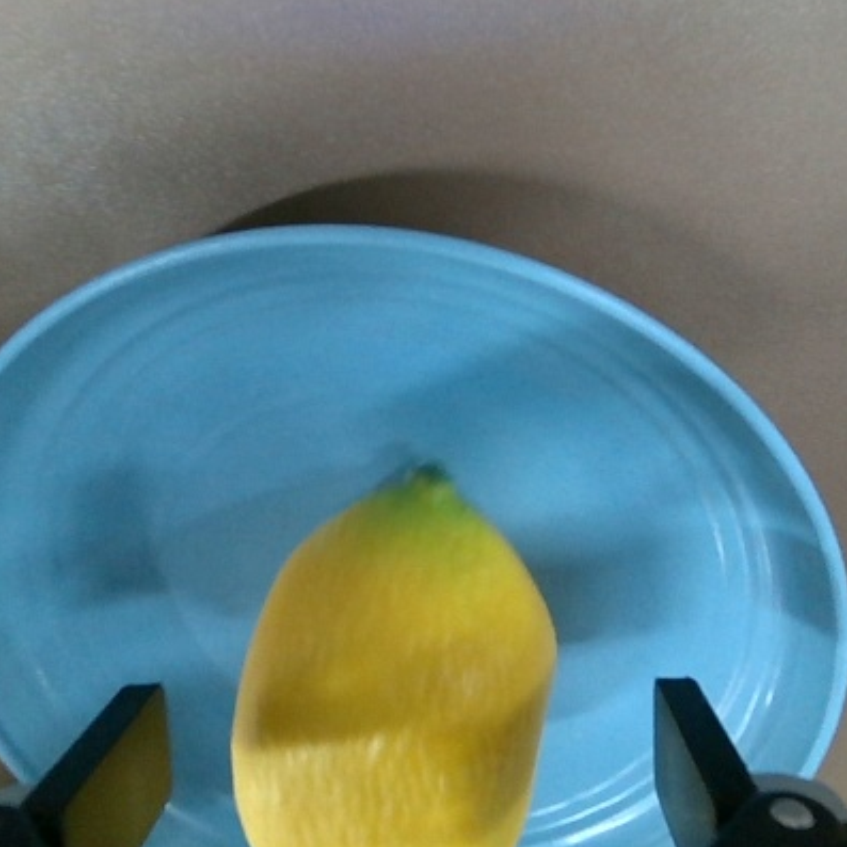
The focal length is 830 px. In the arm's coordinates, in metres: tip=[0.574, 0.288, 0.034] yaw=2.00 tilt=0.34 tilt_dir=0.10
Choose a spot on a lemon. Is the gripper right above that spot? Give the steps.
Lemon: pixel (404, 649)
Going straight down, the gripper lands at: (413, 692)
Error right in the picture ≈ -0.001 m
Error up in the picture ≈ 0.012 m
Picture right, in the arm's axes = (cos(yaw), sin(yaw)) = (cos(2.00), sin(2.00)) = (-0.416, 0.909)
Picture up, in the arm's axes = (-sin(yaw), cos(yaw)) = (-0.909, -0.416)
Move = error right × picture right + error up × picture up = -0.001 × (-0.416, 0.909) + 0.012 × (-0.909, -0.416) = (-0.010, -0.006) m
Target = tip + move = (0.574, 0.288) + (-0.010, -0.006) = (0.564, 0.282) m
Distance to move = √((-0.010)² + (-0.006)²) = 0.012 m
Lined up (within 0.02 m)? 0.012 < 0.02, so yes
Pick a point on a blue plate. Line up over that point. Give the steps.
Blue plate: pixel (144, 453)
Going straight down, the gripper lands at: (413, 692)
Error right in the picture ≈ -0.067 m
Error up in the picture ≈ 0.031 m
Picture right, in the arm's axes = (cos(yaw), sin(yaw)) = (cos(2.00), sin(2.00)) = (-0.416, 0.909)
Picture up, in the arm's axes = (-sin(yaw), cos(yaw)) = (-0.909, -0.416)
Move = error right × picture right + error up × picture up = -0.067 × (-0.416, 0.909) + 0.031 × (-0.909, -0.416) = (0.000, -0.074) m
Target = tip + move = (0.574, 0.288) + (0.000, -0.074) = (0.574, 0.214) m
Distance to move = √(0.000² + (-0.074)²) = 0.074 m
Lined up already (within 0.02 m)? 0.074 ≥ 0.02, so no
